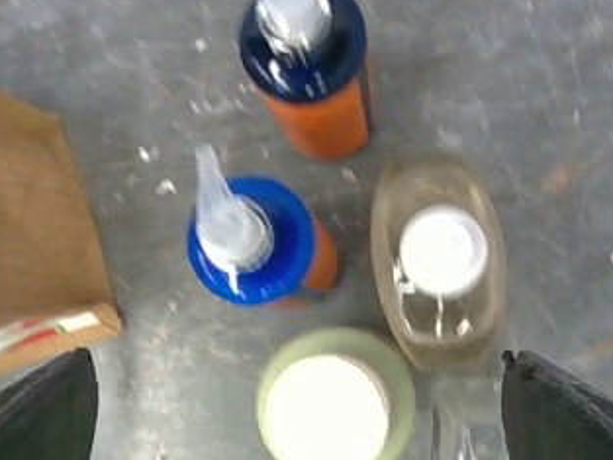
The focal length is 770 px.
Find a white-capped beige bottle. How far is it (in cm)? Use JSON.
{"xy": [437, 247], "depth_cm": 26.2}
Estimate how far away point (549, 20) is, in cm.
44.3
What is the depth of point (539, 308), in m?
0.437
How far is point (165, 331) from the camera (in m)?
0.464
